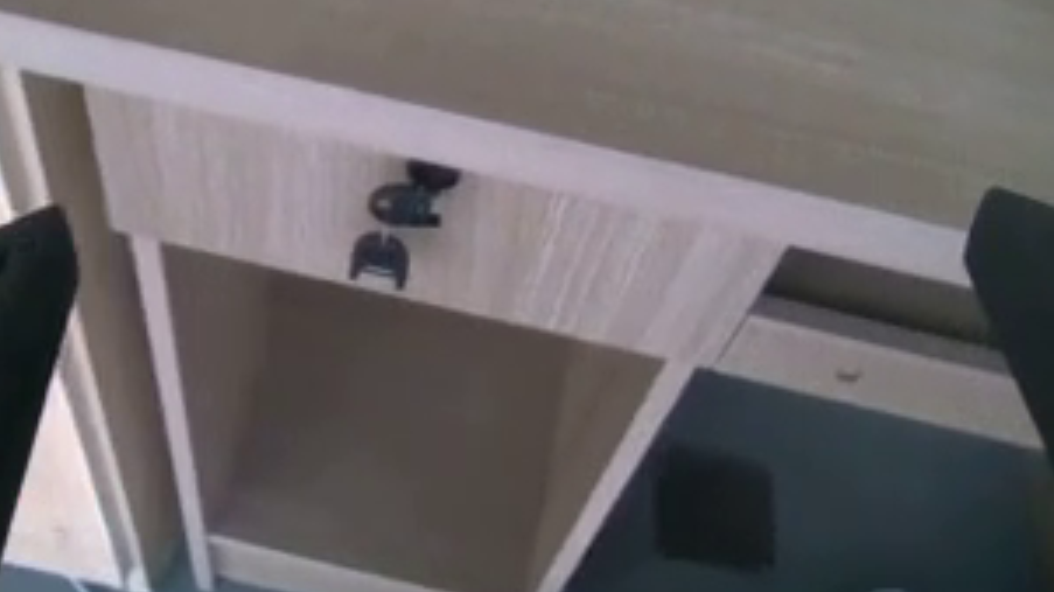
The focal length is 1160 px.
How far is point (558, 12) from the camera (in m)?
0.445
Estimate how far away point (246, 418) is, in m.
0.960
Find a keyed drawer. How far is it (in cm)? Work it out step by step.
Position in the image: (600, 271)
Opposite edges: (101, 156), (742, 304)
Size in the image = sqrt((742 - 101)**2 + (304 - 156)**2) = 658 px
Physical size ~ 28.1 cm
Depth = focal length * physical size / size in the image = 1160 * 28.1 / 658 = 49.5 cm
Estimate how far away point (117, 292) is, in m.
0.648
